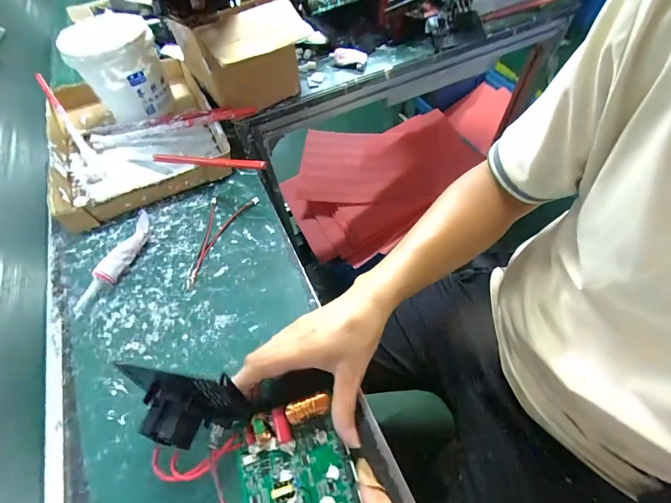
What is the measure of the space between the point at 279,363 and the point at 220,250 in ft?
0.647

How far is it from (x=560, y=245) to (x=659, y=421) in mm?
172

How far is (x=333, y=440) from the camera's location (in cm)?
29.2

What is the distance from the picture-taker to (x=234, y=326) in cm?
35.7

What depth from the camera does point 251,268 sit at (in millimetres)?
395

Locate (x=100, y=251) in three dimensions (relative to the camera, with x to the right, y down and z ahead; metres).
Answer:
(-0.304, 0.000, 0.423)

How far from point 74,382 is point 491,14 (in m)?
0.839

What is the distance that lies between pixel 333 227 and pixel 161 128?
1.948 ft

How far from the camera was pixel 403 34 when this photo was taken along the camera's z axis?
62.8 cm

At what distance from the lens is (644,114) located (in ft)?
0.722

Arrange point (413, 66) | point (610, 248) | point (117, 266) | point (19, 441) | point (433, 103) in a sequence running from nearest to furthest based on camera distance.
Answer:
point (610, 248) < point (117, 266) < point (413, 66) < point (19, 441) < point (433, 103)

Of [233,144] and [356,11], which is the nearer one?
[233,144]

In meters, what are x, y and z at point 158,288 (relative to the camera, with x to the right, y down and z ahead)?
(-0.209, 0.044, 0.386)

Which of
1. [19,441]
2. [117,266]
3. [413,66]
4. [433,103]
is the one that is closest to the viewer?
[117,266]

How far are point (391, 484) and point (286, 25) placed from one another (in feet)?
2.008

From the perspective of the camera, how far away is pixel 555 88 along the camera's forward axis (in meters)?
0.315

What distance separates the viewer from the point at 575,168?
0.953 ft

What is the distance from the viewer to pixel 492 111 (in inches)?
51.69

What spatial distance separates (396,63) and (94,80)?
1.620 ft

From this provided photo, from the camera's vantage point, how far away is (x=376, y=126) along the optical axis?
4.178 feet

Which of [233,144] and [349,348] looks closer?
[349,348]

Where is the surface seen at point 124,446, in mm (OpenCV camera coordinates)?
(-195, 181, 302)

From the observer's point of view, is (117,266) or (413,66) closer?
(117,266)
